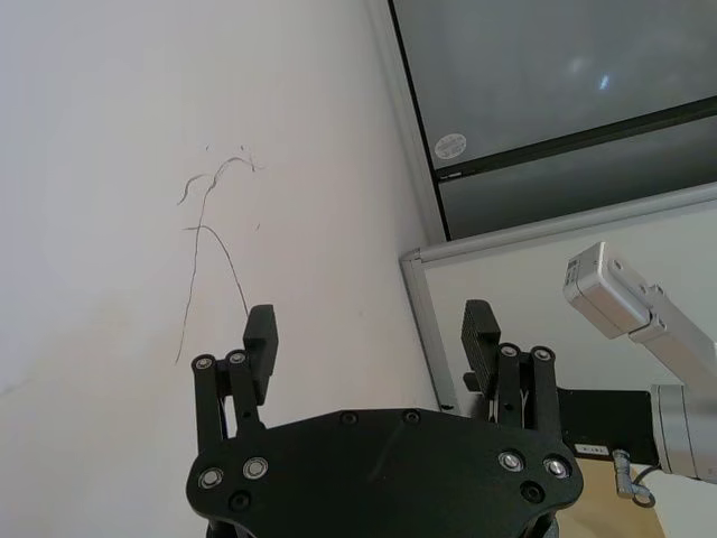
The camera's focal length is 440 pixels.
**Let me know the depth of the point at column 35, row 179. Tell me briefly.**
Roughly 17.8 centimetres from the viewpoint.

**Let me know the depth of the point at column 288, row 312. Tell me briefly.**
Roughly 37.2 centimetres from the viewpoint.

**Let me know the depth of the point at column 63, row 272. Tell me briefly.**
Roughly 18.6 centimetres from the viewpoint.

